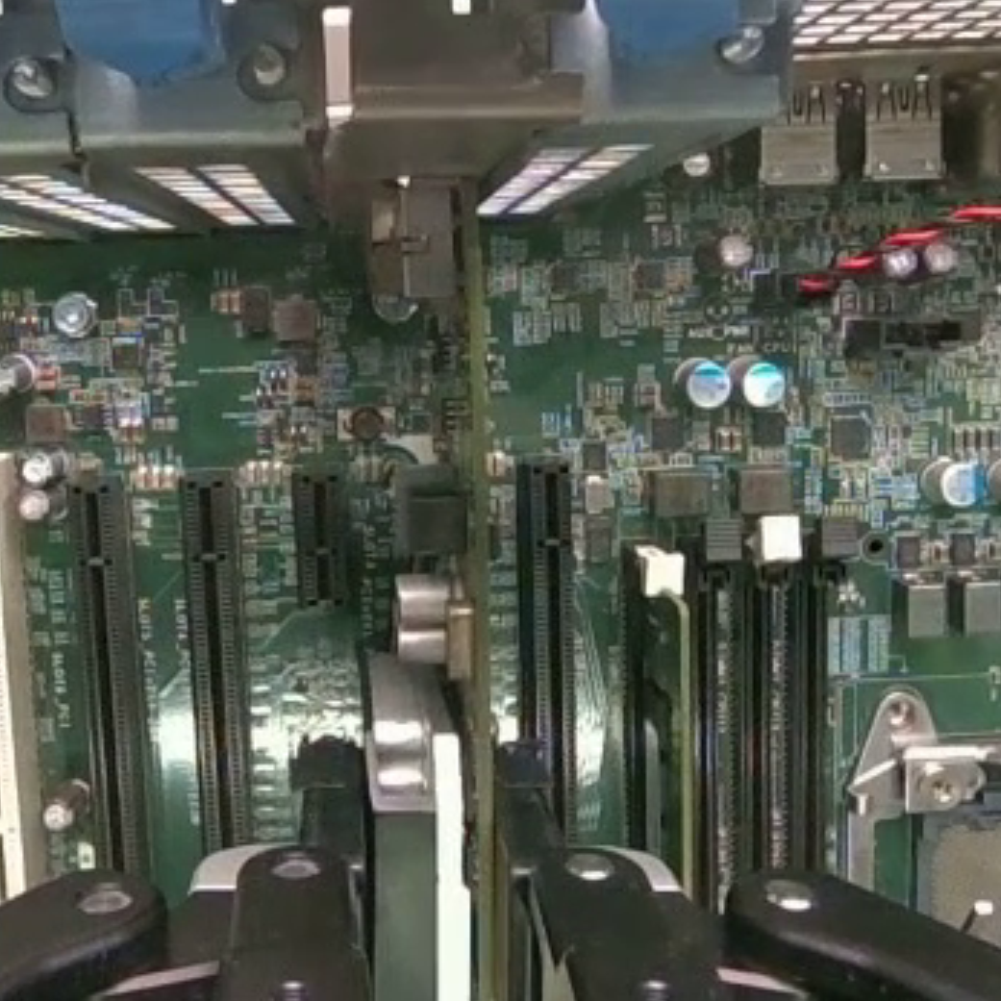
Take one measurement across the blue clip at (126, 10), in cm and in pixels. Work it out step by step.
Physical size: about 1.2 cm
Edges: (58, 16), (219, 2)
Size in the image = sqrt((219 - 58)^2 + (16 - 2)^2) = 162 px
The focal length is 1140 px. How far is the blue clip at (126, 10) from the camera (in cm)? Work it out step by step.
Depth = focal length * physical size / size in the image = 1140 * 1.2 / 162 = 8.4 cm
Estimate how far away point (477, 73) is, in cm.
9.9
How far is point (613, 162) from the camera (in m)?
0.127
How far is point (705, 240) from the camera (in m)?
0.208
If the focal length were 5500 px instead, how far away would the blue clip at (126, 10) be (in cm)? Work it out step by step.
Depth = focal length * physical size / size in the image = 5500 * 1.2 / 162 = 40.7 cm
